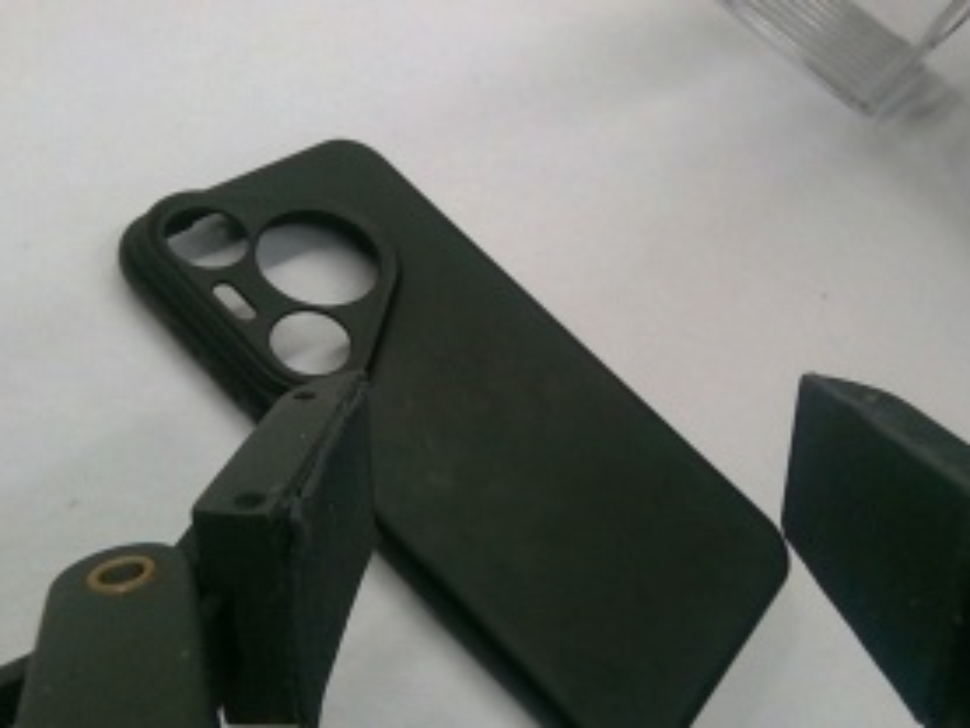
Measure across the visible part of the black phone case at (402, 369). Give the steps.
Actual size ≈ 16.2 cm
Edges: (219, 186), (717, 684)
Size in the image = √((717 - 219)² + (684 - 186)²) = 704 px
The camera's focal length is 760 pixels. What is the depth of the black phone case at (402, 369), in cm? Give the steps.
Distance from the camera = focal length × actual size / size in the image = 760 × 16.2 / 704 = 17.5 cm
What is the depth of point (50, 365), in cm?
15.8
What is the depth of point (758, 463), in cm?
20.9
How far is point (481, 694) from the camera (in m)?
0.152
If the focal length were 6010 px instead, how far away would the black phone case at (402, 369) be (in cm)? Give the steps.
Distance from the camera = focal length × actual size / size in the image = 6010 × 16.2 / 704 = 138.3 cm
